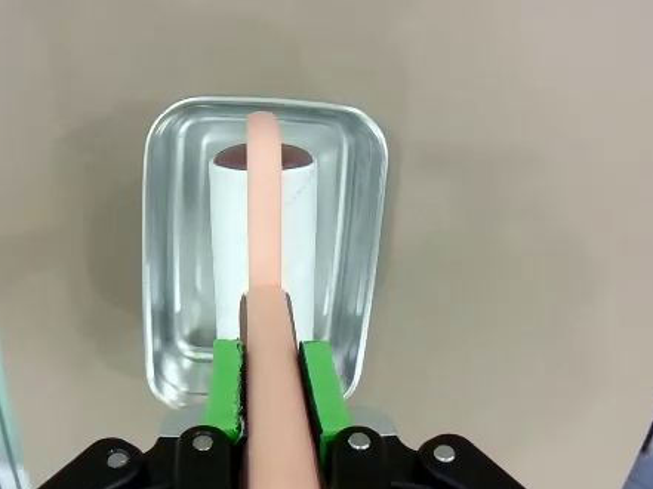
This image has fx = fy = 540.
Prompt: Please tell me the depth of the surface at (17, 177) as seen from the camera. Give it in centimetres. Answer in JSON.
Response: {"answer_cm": 30.0}

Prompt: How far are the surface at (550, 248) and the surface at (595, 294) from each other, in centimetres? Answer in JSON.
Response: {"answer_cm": 6.8}

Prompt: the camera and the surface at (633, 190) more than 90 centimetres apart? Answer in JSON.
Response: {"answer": false}

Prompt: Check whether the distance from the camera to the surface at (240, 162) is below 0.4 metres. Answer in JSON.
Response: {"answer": true}

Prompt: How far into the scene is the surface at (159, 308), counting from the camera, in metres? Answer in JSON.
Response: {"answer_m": 0.306}

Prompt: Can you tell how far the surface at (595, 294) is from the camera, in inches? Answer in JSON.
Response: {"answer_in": 15.7}

